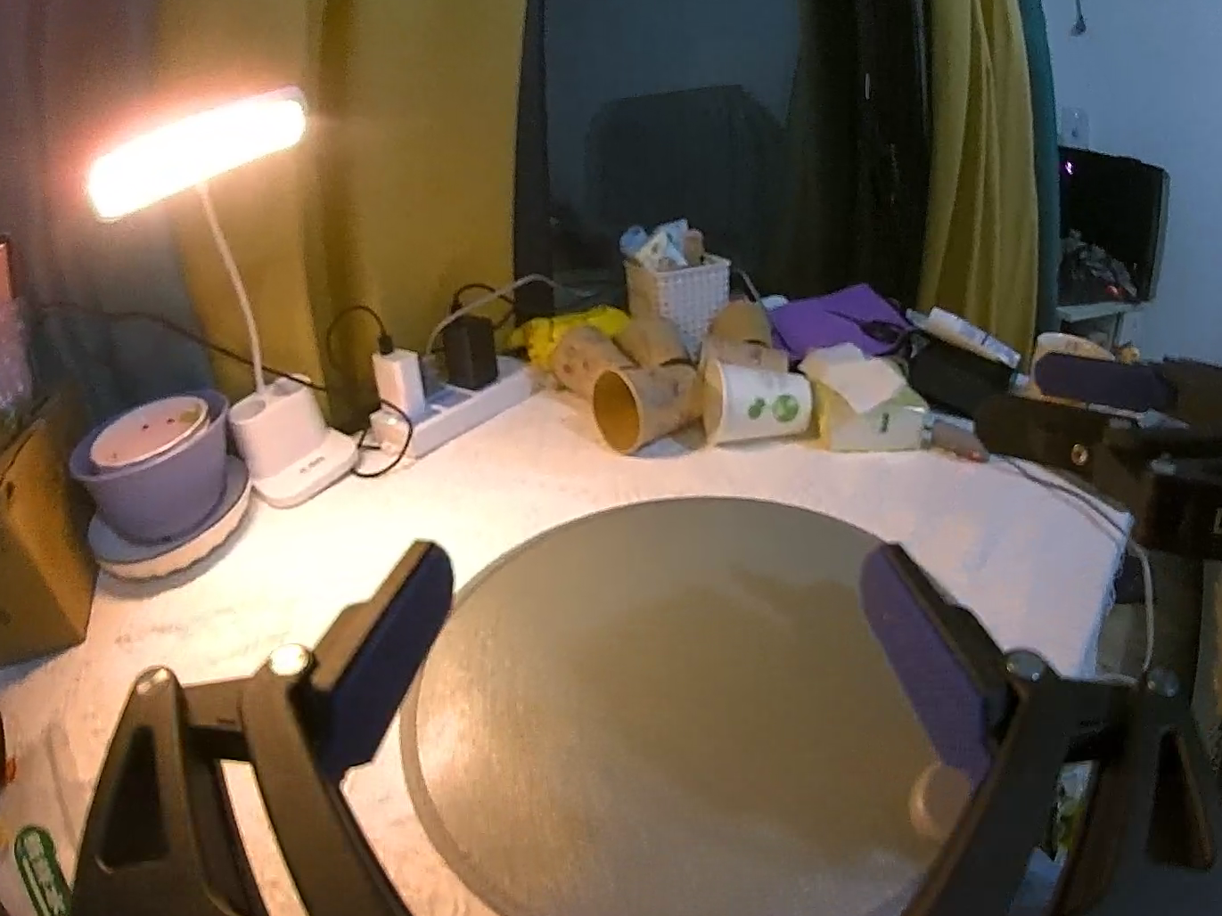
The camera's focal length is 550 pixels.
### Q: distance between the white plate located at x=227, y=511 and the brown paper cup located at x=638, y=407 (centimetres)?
approximately 34.6 centimetres

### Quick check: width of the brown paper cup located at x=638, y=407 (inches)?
approximately 2.3 inches

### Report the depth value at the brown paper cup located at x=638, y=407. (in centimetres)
approximately 43.4 centimetres

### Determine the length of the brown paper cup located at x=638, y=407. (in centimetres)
approximately 9.4 centimetres

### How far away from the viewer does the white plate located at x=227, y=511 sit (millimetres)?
approximately 324 millimetres

